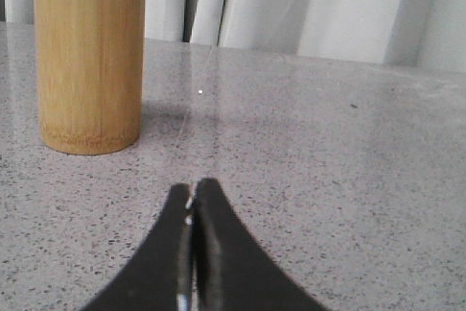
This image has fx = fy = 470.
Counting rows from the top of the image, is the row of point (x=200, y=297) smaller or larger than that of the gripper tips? The row number is larger for point (x=200, y=297).
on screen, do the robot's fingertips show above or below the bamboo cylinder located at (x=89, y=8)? The robot's fingertips appear below the bamboo cylinder located at (x=89, y=8) in the picture.
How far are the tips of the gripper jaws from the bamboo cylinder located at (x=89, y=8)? It measures 0.219 m.
